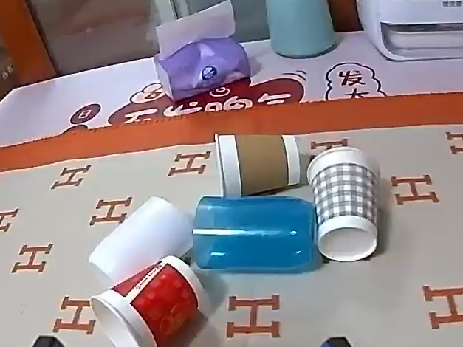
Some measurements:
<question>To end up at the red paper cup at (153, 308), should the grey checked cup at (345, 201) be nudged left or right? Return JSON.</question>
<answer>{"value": "left"}</answer>
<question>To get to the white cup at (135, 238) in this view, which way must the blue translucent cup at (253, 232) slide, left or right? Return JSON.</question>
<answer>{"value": "left"}</answer>
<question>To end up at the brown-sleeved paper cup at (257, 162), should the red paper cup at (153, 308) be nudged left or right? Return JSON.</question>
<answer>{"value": "right"}</answer>
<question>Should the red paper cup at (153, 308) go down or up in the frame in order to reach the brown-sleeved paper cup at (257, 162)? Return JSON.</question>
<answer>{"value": "up"}</answer>
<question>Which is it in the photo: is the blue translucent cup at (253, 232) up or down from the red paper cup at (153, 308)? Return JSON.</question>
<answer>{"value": "up"}</answer>
